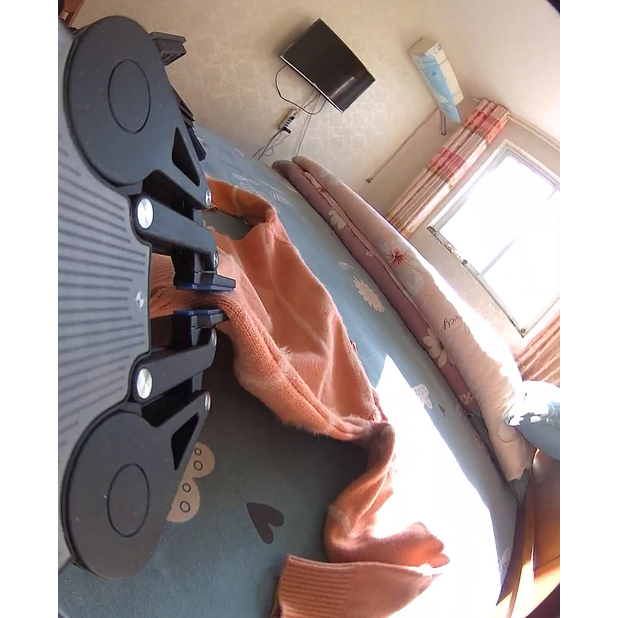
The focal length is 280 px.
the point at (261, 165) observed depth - 1.39 metres
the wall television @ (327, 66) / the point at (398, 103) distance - 0.90 metres
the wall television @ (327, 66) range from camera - 1.57 metres
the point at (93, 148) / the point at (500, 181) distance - 3.19 metres
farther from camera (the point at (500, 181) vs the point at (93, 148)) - the point at (500, 181)
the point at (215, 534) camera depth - 0.16 metres
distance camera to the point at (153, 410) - 0.07 metres
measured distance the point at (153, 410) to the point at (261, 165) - 1.52 metres
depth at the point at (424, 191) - 2.49 metres
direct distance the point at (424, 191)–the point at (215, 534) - 2.95 metres
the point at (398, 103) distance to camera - 2.09 metres
